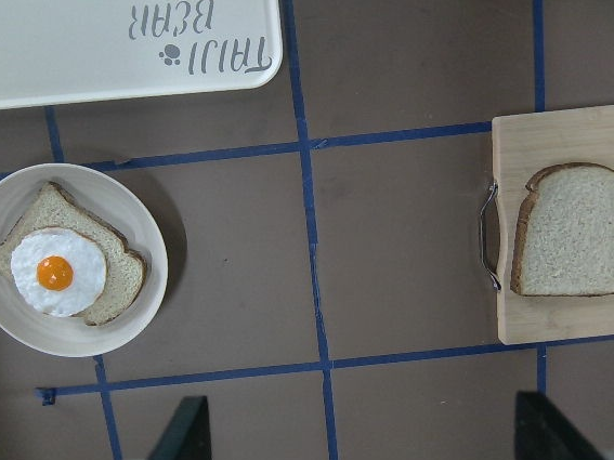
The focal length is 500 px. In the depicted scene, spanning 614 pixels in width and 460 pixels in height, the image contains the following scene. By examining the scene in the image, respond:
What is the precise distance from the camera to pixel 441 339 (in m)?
0.541

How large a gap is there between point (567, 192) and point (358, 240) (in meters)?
0.210

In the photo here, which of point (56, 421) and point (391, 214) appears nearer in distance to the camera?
point (391, 214)

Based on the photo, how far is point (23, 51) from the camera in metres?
0.484

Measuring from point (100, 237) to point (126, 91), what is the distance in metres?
0.146

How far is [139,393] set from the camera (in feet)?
1.841

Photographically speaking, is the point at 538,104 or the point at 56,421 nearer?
the point at 538,104

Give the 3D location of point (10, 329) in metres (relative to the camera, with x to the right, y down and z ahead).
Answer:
(-0.300, 0.101, 0.518)

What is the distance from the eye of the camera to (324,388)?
1.823 ft

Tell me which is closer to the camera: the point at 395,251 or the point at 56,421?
the point at 395,251

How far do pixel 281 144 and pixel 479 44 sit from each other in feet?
0.707

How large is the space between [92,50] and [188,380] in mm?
353

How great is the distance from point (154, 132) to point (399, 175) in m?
0.248

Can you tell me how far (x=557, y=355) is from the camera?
542 mm

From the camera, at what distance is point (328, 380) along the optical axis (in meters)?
0.554

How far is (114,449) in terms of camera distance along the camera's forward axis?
0.577 m

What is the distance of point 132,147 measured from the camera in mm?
503

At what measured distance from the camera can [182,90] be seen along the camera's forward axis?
484 mm

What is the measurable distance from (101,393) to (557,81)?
580mm

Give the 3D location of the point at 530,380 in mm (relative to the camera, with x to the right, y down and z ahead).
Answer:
(248, 167, 549)

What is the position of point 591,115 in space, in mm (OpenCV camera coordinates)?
(277, -112, 475)
